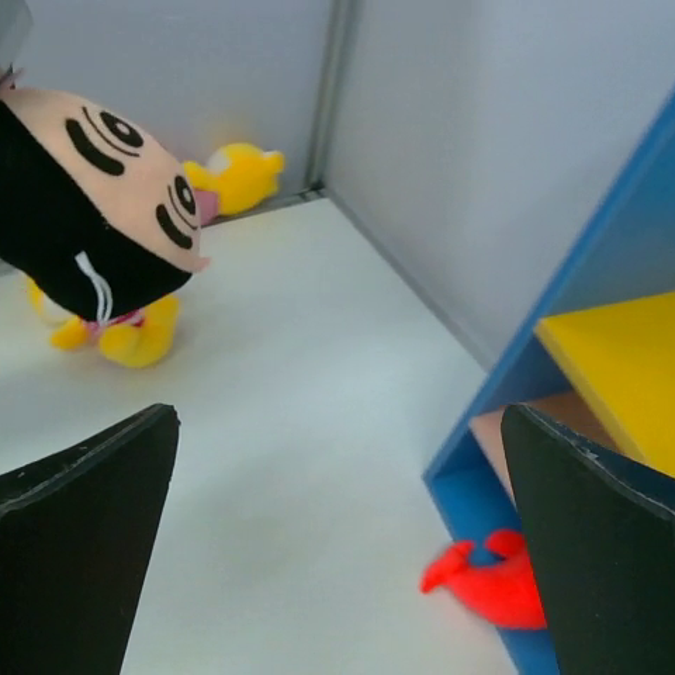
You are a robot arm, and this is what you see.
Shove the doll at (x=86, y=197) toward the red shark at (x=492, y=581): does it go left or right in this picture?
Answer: right
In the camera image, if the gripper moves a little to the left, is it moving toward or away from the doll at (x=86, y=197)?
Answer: toward
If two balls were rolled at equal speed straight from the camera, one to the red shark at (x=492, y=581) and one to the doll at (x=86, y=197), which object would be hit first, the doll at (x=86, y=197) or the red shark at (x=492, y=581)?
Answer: the doll
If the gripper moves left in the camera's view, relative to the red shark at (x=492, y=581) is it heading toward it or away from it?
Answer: away from it
